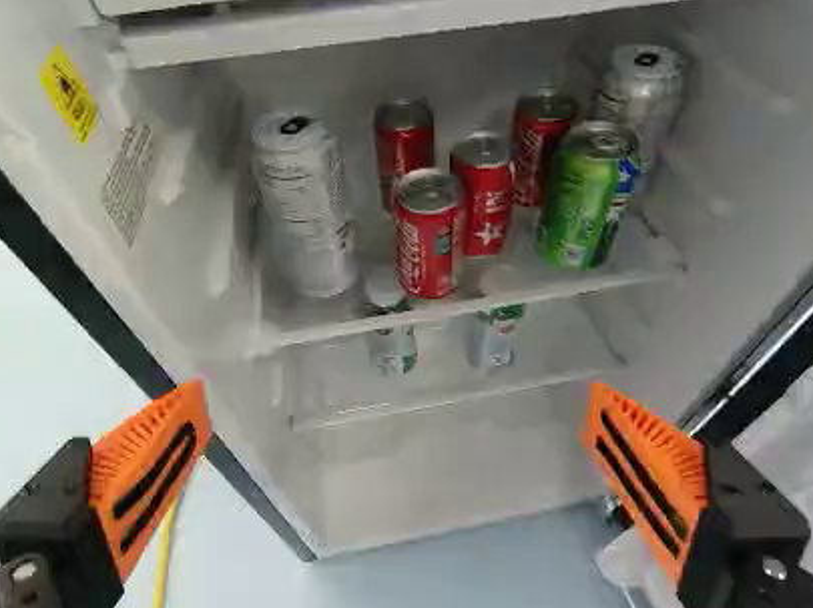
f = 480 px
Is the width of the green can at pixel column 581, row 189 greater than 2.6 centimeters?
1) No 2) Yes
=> 2) Yes
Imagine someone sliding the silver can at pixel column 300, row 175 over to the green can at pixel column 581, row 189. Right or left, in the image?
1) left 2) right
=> 2) right
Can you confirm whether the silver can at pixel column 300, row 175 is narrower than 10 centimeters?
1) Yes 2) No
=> 1) Yes
